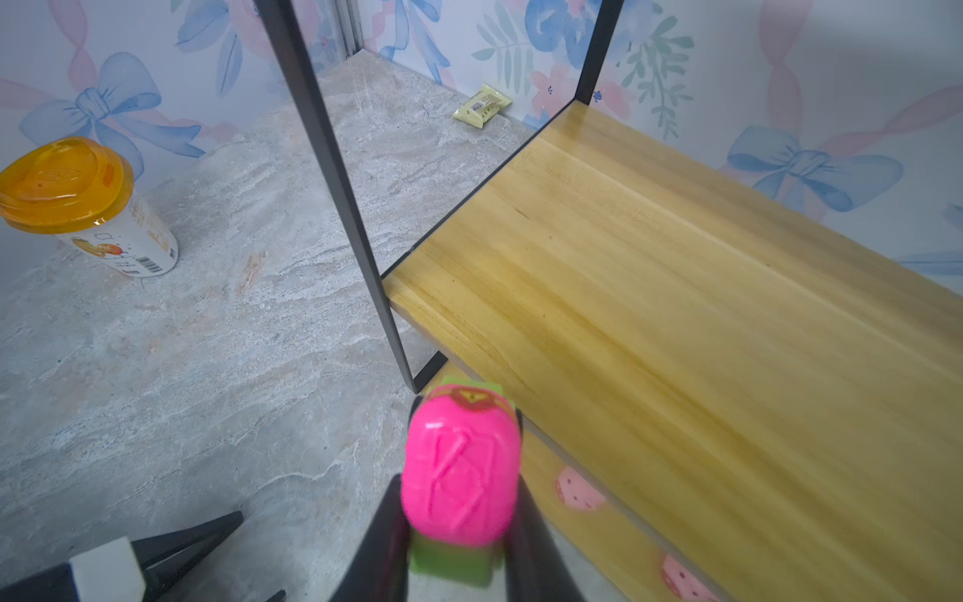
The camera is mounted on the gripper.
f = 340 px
The pink-green car @ 462,447 width in inches?
1.0
For the pink-green car @ 462,447 and the shelf @ 677,312, whose distance to the camera is larger?
shelf
Straight-line distance, the shelf @ 677,312 to the pink-green car @ 462,447 in inches?
5.8
